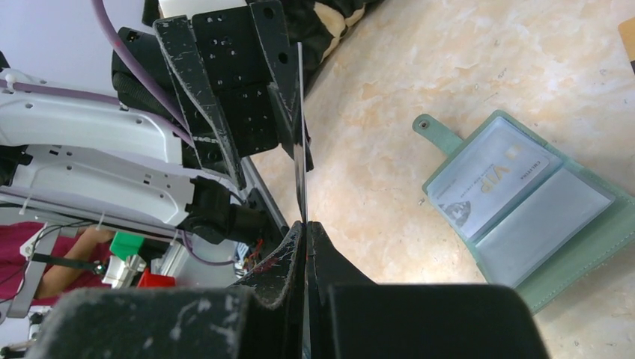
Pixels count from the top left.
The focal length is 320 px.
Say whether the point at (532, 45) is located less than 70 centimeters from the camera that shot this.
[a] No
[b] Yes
[b]

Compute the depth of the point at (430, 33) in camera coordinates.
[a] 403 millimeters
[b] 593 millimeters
[a]

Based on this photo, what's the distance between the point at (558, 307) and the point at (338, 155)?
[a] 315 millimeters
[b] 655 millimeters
[a]

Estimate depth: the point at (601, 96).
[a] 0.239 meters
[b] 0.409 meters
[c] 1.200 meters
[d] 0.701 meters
[a]

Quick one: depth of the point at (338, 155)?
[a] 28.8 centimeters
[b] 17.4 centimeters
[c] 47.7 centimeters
[c]

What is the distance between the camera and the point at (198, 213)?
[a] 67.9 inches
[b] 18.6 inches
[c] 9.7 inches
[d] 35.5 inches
[b]

